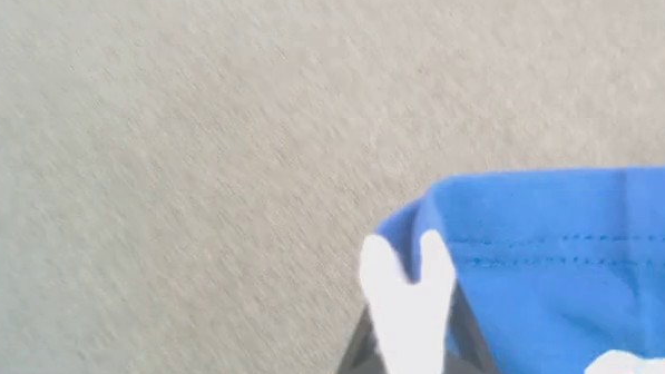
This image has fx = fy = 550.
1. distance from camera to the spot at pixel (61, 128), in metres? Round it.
0.31 m.
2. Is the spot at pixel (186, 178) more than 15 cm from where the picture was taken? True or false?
True.
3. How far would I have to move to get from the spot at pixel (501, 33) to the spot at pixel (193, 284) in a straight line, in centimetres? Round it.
19 cm.
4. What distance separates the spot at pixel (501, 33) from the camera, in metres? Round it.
0.28 m.
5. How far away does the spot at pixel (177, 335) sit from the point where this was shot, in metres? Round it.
0.24 m.
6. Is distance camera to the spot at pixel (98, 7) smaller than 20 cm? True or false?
False.
